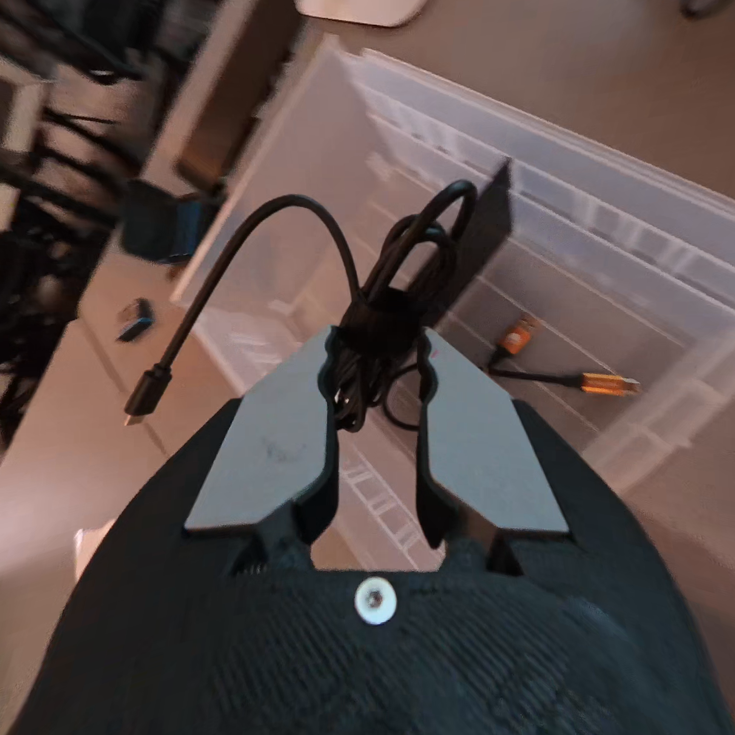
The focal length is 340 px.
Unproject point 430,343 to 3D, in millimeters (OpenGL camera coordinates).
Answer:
(22, 9, -118)

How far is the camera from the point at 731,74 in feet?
0.643

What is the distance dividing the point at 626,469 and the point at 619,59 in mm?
272

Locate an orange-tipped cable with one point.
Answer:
(605,384)

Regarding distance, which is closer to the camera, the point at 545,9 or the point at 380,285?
the point at 380,285

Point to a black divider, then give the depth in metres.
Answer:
(492, 218), 0.210 metres

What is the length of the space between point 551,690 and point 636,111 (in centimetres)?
31.6

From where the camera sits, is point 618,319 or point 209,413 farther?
point 209,413

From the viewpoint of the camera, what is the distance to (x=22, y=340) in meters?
2.098

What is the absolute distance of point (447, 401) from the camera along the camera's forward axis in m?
0.093

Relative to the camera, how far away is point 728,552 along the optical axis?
181 millimetres

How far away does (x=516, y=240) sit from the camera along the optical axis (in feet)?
0.810

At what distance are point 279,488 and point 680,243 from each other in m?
0.187

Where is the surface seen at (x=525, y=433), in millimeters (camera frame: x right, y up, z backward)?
(39, -16, -82)

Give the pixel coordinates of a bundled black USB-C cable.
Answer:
(386, 306)

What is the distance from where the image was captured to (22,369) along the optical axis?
205.3 centimetres

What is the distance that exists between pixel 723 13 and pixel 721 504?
0.973 feet

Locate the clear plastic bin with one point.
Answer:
[633, 262]

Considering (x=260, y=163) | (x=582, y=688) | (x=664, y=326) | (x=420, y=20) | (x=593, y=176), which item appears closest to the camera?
(x=582, y=688)

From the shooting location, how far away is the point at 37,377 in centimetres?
208.9

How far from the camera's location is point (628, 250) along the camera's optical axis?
0.171 meters
